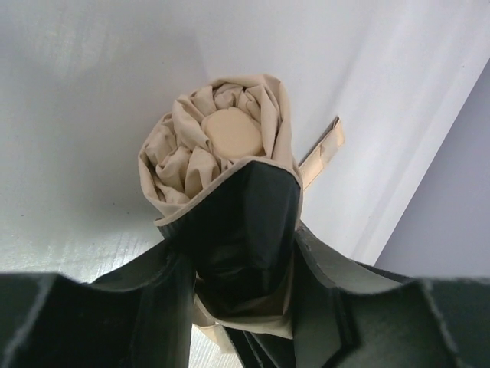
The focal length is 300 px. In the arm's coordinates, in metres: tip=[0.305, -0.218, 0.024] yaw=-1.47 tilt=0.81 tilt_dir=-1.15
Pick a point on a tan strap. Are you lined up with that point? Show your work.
Tan strap: at (322, 152)
Spot straight below the gripper: (212, 199)
Error right in the picture ≈ 0.110 m
Error up in the picture ≈ -0.016 m (measured in the arm's xy plane; from this camera angle, the point appears above the landing spot)
Picture right, in the arm's axes = (cos(yaw), sin(yaw)) = (cos(-1.47), sin(-1.47)) = (0.101, -0.995)
Picture up, in the arm's axes = (-sin(yaw), cos(yaw)) = (0.995, 0.101)
Move = error right × picture right + error up × picture up = 0.110 × (0.101, -0.995) + (-0.016) × (0.995, 0.101) = (-0.005, -0.111) m
Goal = tip + move = (0.305, -0.218) + (-0.005, -0.111) = (0.300, -0.329) m
Distance to move = √((-0.005)² + (-0.111)²) = 0.111 m
Lined up (within 0.02 m)? 0.111 ≥ 0.02, so no
